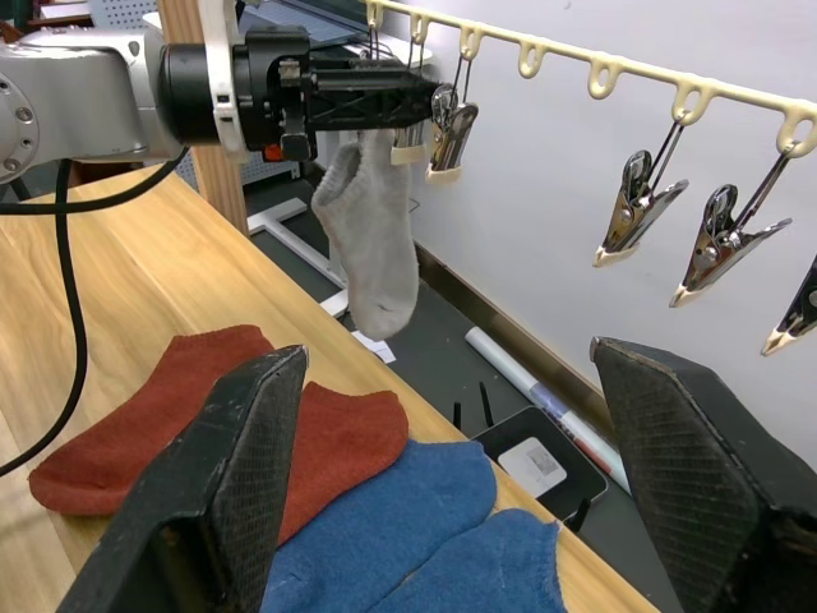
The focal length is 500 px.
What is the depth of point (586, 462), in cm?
103.4
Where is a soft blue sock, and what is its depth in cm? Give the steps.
Location: (352, 554)
Opposite edges: (344, 495), (406, 574)
Size in pixels = √((406 - 344)² + (574 - 495)²) = 100 px
Physical size ≈ 5.9 cm
Distance from the camera = focal length · physical size / size in pixels = 500 · 5.9 / 100 = 29.5 cm
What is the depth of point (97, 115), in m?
0.221
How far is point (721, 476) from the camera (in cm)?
6.4
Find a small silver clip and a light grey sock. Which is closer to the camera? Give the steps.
Small silver clip: pixel (640, 204), depth ≈ 20.8 cm
Light grey sock: pixel (361, 194), depth ≈ 29.7 cm
Compare the depths: 20.8 < 29.7
Closer: small silver clip
